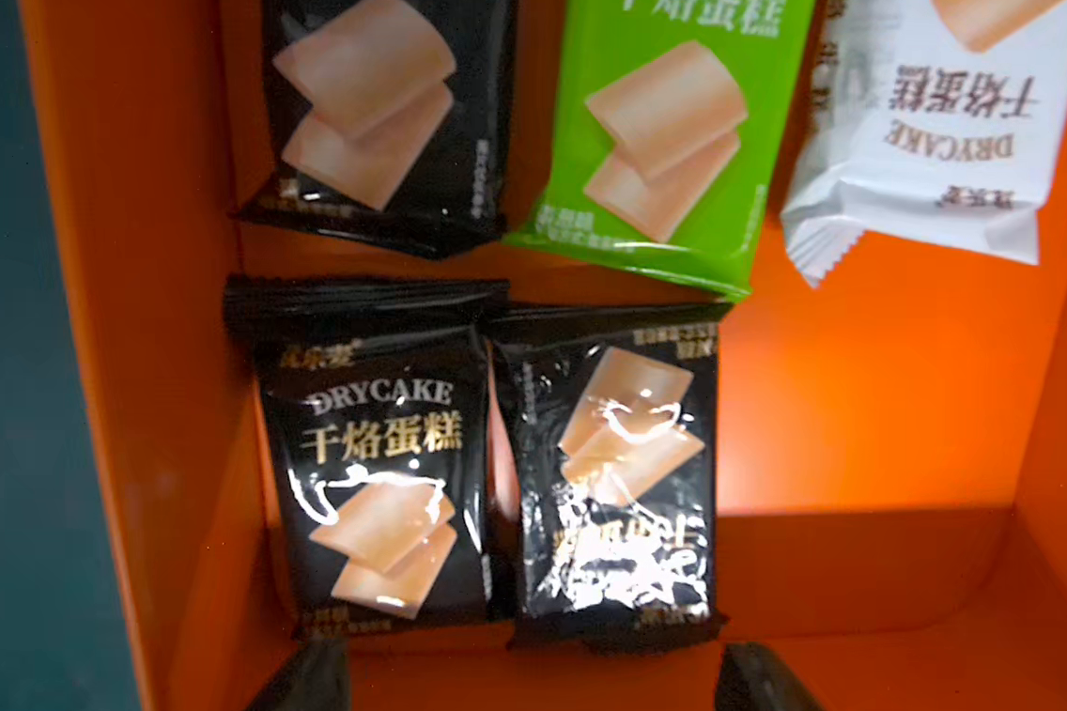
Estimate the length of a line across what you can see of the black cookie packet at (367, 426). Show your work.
Actual size ≈ 7.0 cm
Edges: (365, 279), (371, 632)
Size in pixels = sqrt((371 - 365)^2 + (632 - 279)^2) = 353 px
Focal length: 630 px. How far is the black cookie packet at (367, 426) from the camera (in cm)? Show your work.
Distance = focal length * actual size / size in pixels = 630 * 7.0 / 353 = 12.5 cm
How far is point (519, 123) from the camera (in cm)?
11.9
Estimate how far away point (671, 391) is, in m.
0.125
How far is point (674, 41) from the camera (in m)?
0.109
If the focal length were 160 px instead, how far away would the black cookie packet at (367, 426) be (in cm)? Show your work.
Distance = focal length * actual size / size in pixels = 160 * 7.0 / 353 = 3.2 cm
